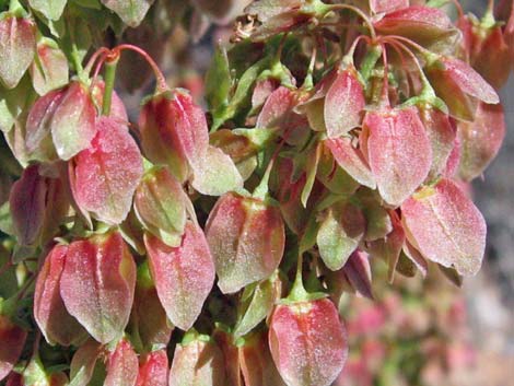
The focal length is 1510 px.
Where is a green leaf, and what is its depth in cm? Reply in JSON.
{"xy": [218, 80], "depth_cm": 21.3}
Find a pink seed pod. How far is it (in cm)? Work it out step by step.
Location: (100, 284)
Opposite edges: (96, 235), (103, 342)
Size in the image = √((103 − 96)² + (342 − 235)²) = 107 px
True size ≈ 1.4 cm
Distance = focal length × true size ÷ size in the image = 1510 × 1.4 ÷ 107 = 19.8 cm
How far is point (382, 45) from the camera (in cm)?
20.1
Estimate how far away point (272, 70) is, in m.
0.212
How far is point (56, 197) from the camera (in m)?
0.199
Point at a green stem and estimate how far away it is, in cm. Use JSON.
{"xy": [108, 84], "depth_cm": 19.7}
